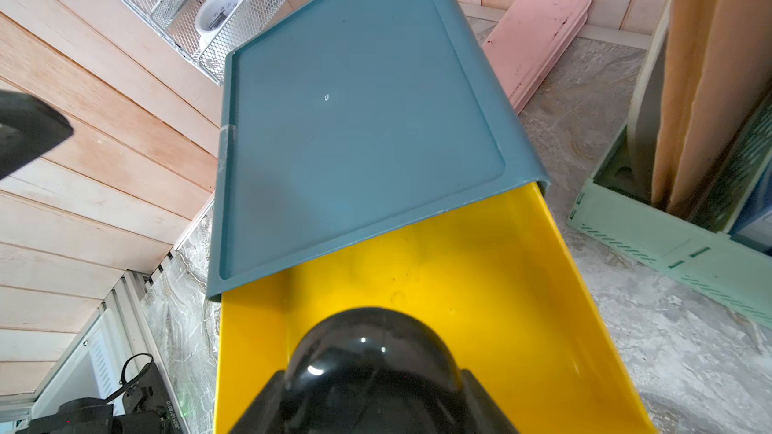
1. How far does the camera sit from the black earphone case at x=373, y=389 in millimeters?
Looks like 72 mm.
